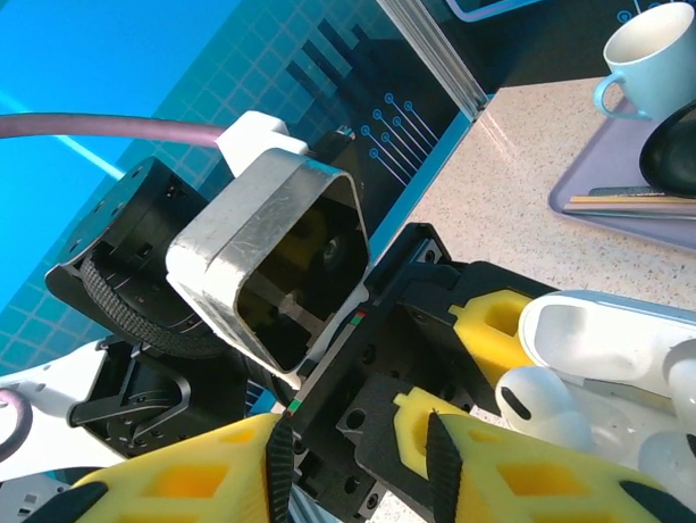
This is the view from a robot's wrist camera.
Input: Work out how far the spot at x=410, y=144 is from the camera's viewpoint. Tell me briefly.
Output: About 84.5 centimeters.
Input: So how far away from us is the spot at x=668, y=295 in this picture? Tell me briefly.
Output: Estimated at 41.3 centimeters.
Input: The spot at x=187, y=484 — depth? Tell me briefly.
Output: 7.0 centimeters or so.
